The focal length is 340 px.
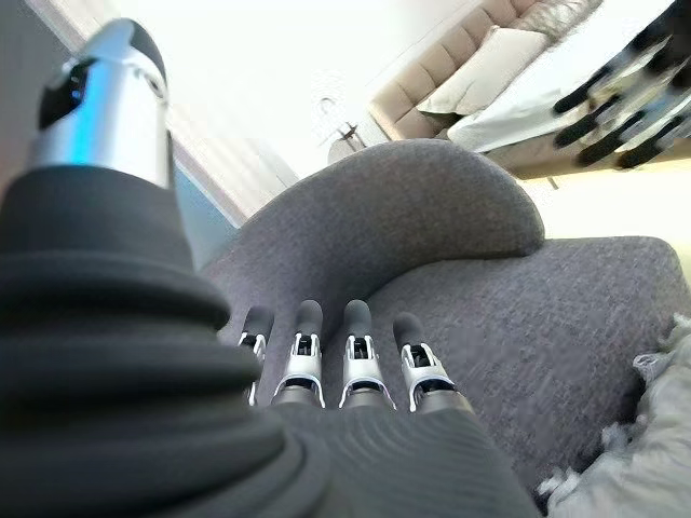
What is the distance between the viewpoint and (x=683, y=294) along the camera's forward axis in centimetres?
42.1

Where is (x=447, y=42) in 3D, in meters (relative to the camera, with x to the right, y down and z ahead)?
(0.747, -1.174, 2.057)

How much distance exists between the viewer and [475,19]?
2.059 meters

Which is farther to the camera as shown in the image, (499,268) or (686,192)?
(686,192)

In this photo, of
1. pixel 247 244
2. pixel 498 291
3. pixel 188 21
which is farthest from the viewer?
pixel 188 21

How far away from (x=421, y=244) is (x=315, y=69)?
1.480 metres

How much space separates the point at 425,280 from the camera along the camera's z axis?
76.4 cm

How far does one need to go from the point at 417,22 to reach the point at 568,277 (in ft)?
6.586

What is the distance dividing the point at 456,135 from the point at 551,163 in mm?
628

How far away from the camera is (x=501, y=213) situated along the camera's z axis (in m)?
0.666

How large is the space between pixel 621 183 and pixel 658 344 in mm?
1080

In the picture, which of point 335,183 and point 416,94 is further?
point 416,94

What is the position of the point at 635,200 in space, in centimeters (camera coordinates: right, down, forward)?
(107.3, -13.5, 119.0)

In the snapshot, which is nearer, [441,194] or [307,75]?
[441,194]

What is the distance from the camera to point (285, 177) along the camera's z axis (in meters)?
1.986

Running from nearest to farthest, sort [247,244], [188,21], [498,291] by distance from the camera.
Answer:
[498,291] → [247,244] → [188,21]

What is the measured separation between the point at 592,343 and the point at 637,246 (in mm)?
176

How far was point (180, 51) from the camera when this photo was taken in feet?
5.874

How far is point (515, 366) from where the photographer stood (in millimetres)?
441

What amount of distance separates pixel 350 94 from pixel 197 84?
844 mm

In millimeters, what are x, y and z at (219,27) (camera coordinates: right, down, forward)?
(-533, -1108, 1804)

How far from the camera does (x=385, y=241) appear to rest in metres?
0.897

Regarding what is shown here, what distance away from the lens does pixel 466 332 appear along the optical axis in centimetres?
53.8
